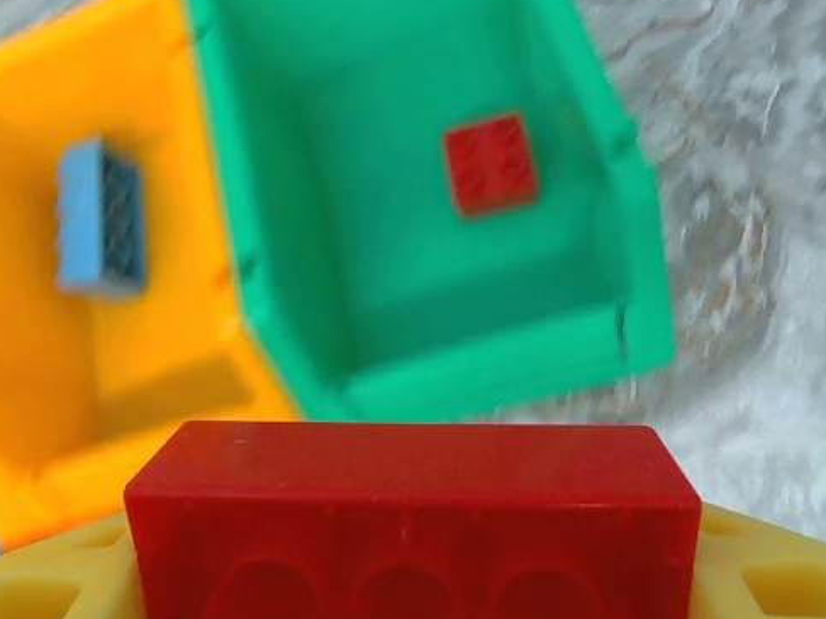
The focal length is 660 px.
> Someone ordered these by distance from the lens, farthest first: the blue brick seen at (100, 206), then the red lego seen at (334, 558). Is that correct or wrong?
Correct
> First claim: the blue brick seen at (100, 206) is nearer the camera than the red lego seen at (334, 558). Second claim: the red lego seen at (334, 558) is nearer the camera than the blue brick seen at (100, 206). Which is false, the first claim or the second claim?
The first claim
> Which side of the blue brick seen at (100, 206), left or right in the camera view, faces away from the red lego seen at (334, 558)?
Left
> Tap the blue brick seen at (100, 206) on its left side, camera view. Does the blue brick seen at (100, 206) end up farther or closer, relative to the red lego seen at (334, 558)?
Closer
